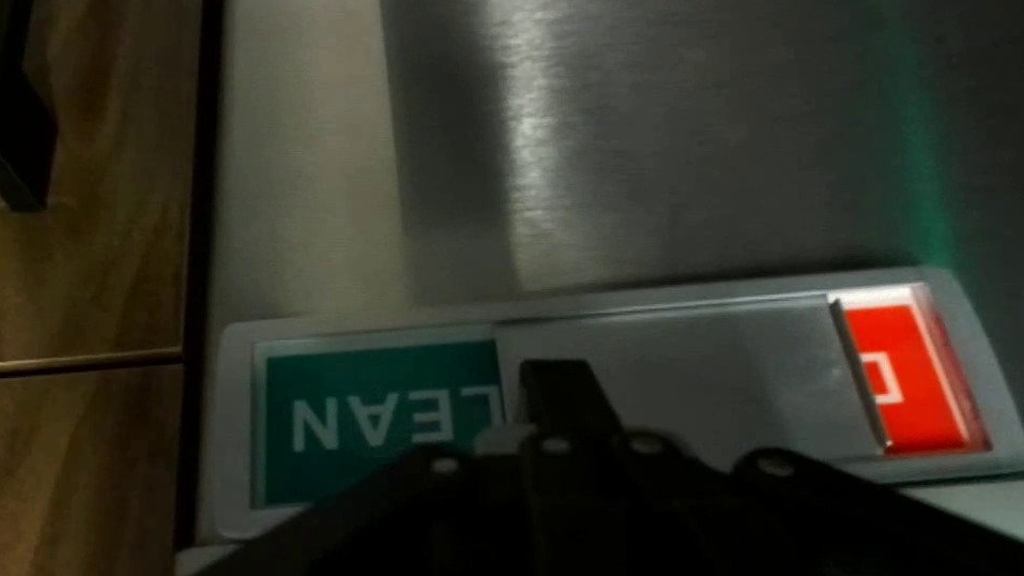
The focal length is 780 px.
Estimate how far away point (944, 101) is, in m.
0.220
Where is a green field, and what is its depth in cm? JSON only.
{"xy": [362, 446], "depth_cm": 17.8}
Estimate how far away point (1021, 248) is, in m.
0.197
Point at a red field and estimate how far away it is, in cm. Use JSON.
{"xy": [929, 372], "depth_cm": 17.9}
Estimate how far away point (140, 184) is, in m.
0.245
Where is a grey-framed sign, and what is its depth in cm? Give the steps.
Location: (629, 350)
Edges: (211, 434), (1000, 366)
Span in the image = √((1000 - 211)² + (434 - 366)²) = 792 px
Actual span ≈ 17.9 cm
Depth = focal length × actual span / span in the image = 780 × 17.9 / 792 = 17.6 cm
